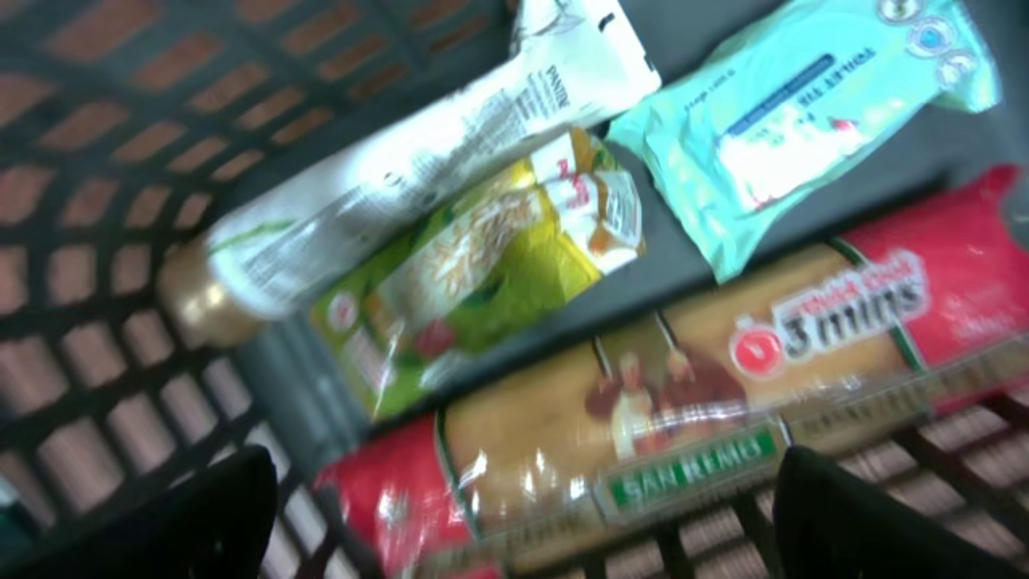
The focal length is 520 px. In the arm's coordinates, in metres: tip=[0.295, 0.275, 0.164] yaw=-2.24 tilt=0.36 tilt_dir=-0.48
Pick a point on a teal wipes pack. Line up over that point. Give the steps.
Teal wipes pack: pixel (809, 87)
Where the gripper would land: (536, 330)
Offset right in the image ≈ 0.099 m
Offset up in the image ≈ 0.099 m
Image right, in the arm's axes = (cos(yaw), sin(yaw)) = (cos(-2.24), sin(-2.24)) = (-0.620, -0.784)
Image up, in the arm's axes = (-sin(yaw), cos(yaw)) = (0.784, -0.620)
Move = offset right × image right + offset up × image up = 0.099 × (-0.620, -0.784) + 0.099 × (0.784, -0.620) = (0.016, -0.139) m
New position = tip + move = (0.295, 0.275) + (0.016, -0.139) = (0.311, 0.136) m
Distance to move = √(0.016² + (-0.139)²) = 0.140 m
Lined up to begin with (within 0.02 m)? 0.140 ≥ 0.02, so no
